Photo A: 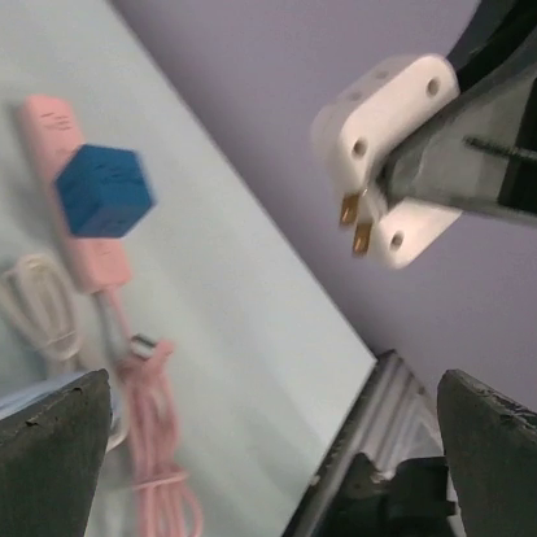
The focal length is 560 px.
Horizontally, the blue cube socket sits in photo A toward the left.
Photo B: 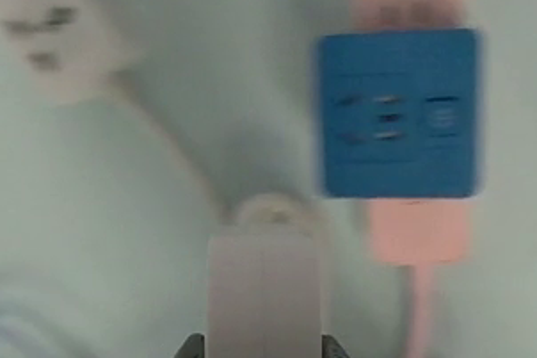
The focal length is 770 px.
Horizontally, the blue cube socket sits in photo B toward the right.
